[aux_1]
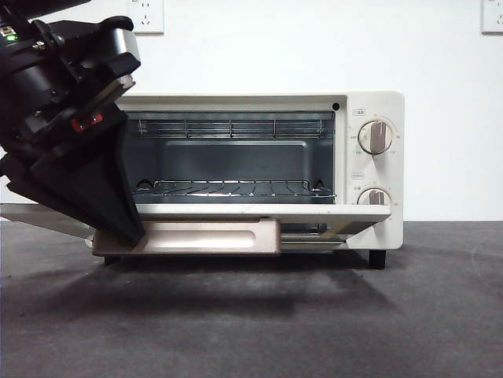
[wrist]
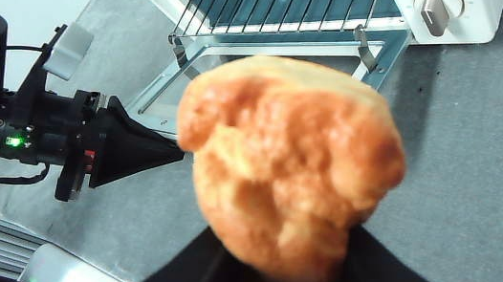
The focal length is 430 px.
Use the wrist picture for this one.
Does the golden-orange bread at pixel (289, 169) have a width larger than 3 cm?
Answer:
Yep
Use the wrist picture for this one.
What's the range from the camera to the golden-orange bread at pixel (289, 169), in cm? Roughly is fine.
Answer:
8
